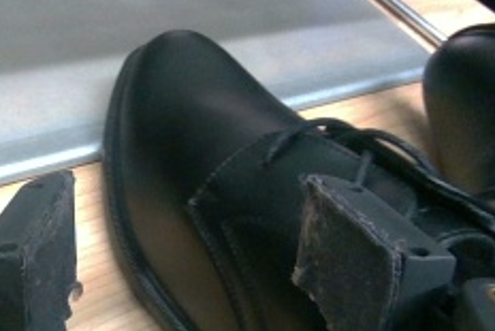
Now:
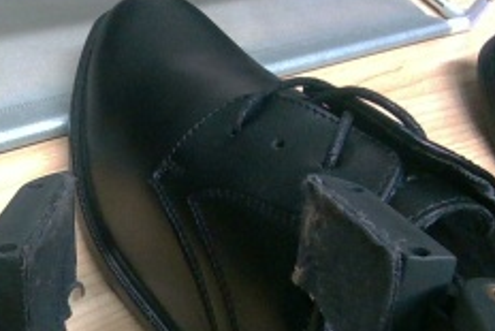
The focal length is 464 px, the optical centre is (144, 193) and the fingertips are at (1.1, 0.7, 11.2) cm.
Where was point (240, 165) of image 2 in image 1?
[270, 195]
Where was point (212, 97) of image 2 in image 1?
[242, 132]
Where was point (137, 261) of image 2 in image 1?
[170, 281]
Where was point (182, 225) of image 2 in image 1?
[217, 249]
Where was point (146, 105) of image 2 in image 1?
[179, 138]
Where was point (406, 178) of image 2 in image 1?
[421, 210]
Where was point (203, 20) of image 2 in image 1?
[228, 59]
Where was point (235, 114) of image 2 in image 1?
[266, 149]
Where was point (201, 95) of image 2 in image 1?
[231, 130]
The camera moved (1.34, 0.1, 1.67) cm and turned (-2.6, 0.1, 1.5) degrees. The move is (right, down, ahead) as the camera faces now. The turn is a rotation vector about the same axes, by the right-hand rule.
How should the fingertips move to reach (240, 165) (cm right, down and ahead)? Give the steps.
Match in image 1: (270, 195)
Lens distortion: small
Without the rotation = (270, 195) rotated by (2.6, -0.1, -1.5) degrees = (269, 171)
Shift in x = 269 - 240 = 29 px
Pixels from centre = 269 - 144 = 125 px
Depth = (focal length * move right - pixels from centre * move ahead) / shift = (464 * 1.34 - 125 * 1.67) / 29 = (621.76 - 208.75) / 29 = 413.01 / 29 = 14.2 cm
Right of the camera = (x - centre x) * depth / focal length = (240 - 144) * 14.2 / 464 = 2.9 cm
Down from the camera = (y - centre y) * depth / focal length = (165 - 193) * 14.2 / 464 = -0.9 cm
Offset = (right, down, depth) - fingertips = (2.9, -0.9, 14.2) - (1.1, 0.7, 11.2) = (1.8, -1.6, 3.0) cm
Between the fingers? no
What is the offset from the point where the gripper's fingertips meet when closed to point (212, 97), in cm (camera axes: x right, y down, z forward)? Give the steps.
Match in image 1: (242, 132)
Lens distortion: small
Without the rotation = (242, 132) rotated by (2.6, -0.1, -1.5) degrees = (240, 108)
Shift in x = 240 - 212 = 28 px
Pixels from centre = 240 - 144 = 96 px
Depth = (focal length * move right - pixels from centre * move ahead) / shift = (464 * 1.34 - 96 * 1.67) / 28 = (621.76 - 160.32) / 28 = 461.44 / 28 = 16.5 cm
Right of the camera = (x - centre x) * depth / focal length = (212 - 144) * 16.5 / 464 = 2.4 cm
Down from the camera = (y - centre y) * depth / focal length = (97 - 193) * 16.5 / 464 = -3.4 cm
Offset = (right, down, depth) - fingertips = (2.4, -3.4, 16.5) - (1.1, 0.7, 11.2) = (1.3, -4.1, 5.3) cm
Between the fingers? no
